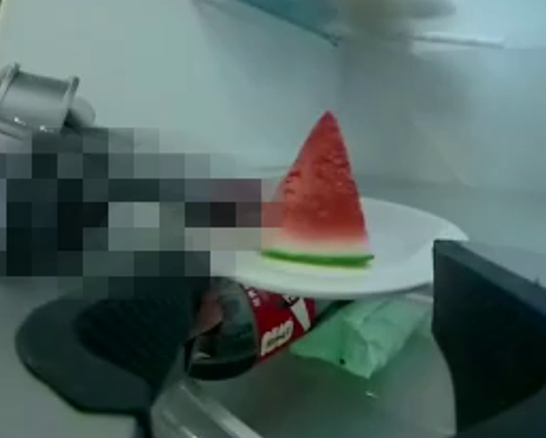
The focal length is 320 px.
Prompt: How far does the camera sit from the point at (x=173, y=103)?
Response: 11.0 inches

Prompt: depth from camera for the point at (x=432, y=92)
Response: 14.3 inches

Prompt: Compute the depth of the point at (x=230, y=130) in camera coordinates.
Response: 13.1 inches

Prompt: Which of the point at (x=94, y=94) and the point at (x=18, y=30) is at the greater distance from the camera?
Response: the point at (x=94, y=94)

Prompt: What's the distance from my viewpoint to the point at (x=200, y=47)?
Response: 11.0 inches

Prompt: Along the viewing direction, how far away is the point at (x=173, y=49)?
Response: 10.3 inches

